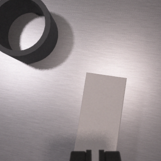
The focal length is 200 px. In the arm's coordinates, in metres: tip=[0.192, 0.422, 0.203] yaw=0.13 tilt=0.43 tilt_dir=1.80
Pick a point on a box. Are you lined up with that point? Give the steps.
Box: at (100, 115)
Spot straight below the gripper: (100, 121)
Gap right in the picture: about 0.000 m
Gap up in the picture: about 0.008 m
Picture right, in the arm's axes = (cos(yaw), sin(yaw)) = (cos(0.13), sin(0.13)) = (0.992, 0.130)
Picture up, in the arm's axes = (-sin(yaw), cos(yaw)) = (-0.130, 0.992)
Move = gap right * picture right + gap up * picture up = 0.000 * (0.992, 0.130) + 0.008 * (-0.130, 0.992) = (-0.001, 0.008) m
New position = tip + move = (0.192, 0.422) + (-0.001, 0.008) = (0.191, 0.430) m
Length of the move = sqrt((-0.001)^2 + 0.008^2) = 0.008 m
Lined up (within 0.02 m)? 0.008 < 0.02, so yes
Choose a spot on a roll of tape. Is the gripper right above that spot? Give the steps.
Roll of tape: at (10, 14)
Spot straight below the gripper: (100, 121)
Gap right in the picture: about -0.137 m
Gap up in the picture: about 0.162 m
Picture right, in the arm's axes = (cos(yaw), sin(yaw)) = (cos(0.13), sin(0.13)) = (0.992, 0.130)
Picture up, in the arm's axes = (-sin(yaw), cos(yaw)) = (-0.130, 0.992)
Move = gap right * picture right + gap up * picture up = -0.137 * (0.992, 0.130) + 0.162 * (-0.130, 0.992) = (-0.157, 0.143) m
New position = tip + move = (0.192, 0.422) + (-0.157, 0.143) = (0.035, 0.565) m
Length of the move = sqrt((-0.157)^2 + 0.143^2) = 0.212 m
Lined up (within 0.02 m)? 0.212 >= 0.02, so no
